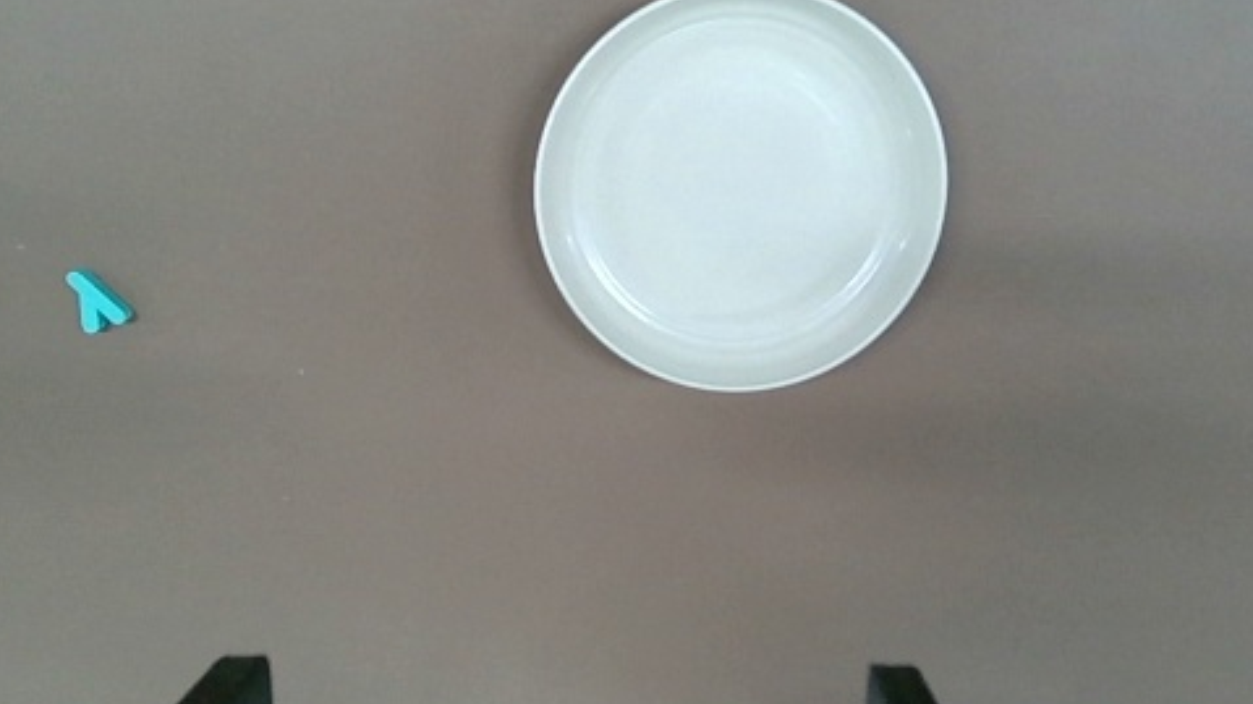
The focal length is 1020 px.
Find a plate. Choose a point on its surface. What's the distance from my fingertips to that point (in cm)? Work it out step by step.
Where the fingertips would meet: pixel (578, 686), depth ~ 16.4 cm
Plate: pixel (738, 176), depth ~ 50.0 cm
Ahead = object depth - fingertip depth = 50.0 - 16.4 = 33.6 cm
Right of the fingertips ~ 5.7 cm
Down from the fingertips ~ -13.0 cm
Straight-line distance = sqrt(ahead**2 + right**2 + down**2) = sqrt(33.6**2 + 5.7**2 + (-13.0)**2) = 36.5 cm
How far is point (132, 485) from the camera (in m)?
0.546
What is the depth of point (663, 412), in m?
0.538
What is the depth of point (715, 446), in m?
0.545
